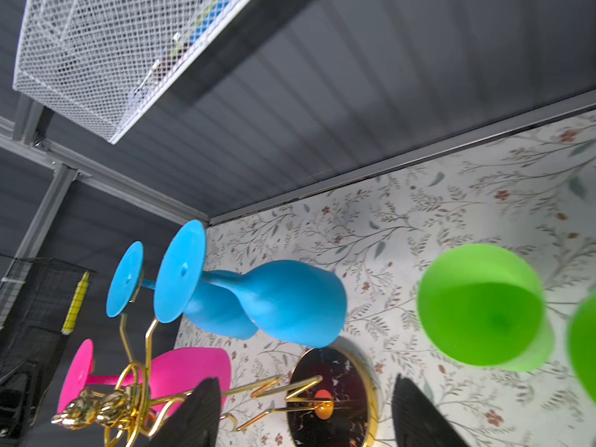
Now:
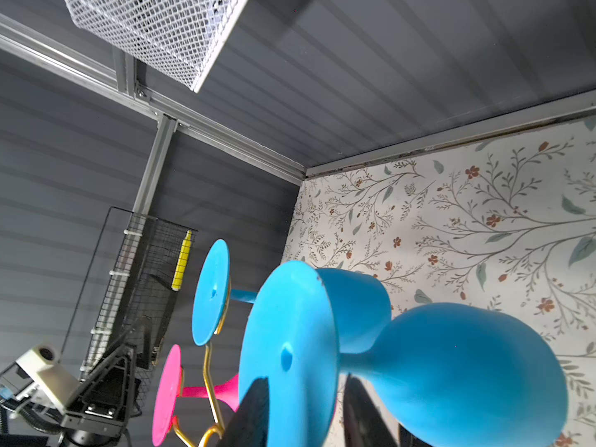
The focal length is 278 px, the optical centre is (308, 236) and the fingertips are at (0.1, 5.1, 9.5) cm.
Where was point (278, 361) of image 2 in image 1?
[181, 277]
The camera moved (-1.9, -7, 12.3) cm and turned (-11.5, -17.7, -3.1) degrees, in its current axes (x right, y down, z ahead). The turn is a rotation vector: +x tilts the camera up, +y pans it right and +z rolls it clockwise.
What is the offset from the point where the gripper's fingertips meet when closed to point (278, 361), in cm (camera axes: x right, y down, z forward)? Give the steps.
Match in image 1: (181, 277)
Lens distortion: small
With the camera's turn undone = (181, 277) rotated by (11.5, 17.7, 3.1) degrees = (275, 215)
Disparity in y = 215 − 361 = -146 px
Pixels from centre = 215 − 236 = -21 px
Depth = (focal length × move down − pixels from centre × move ahead) ÷ disparity = (278 × (-7) − (-21) × 12.3) ÷ (-146) = (-1946 − (-258.3)) ÷ (-146) = -1687.7 ÷ (-146) = 11.6 cm
Right of the camera ≈ -1.3 cm
Down from the camera ≈ 4.8 cm
From the fingertips = (right, down, depth) − fingertips = (-1.3, 4.8, 11.6) − (0.1, 5.1, 9.5) = (-1.4, -0.3, 2.1) cm
If I closed now, would that point be between the fingertips? no
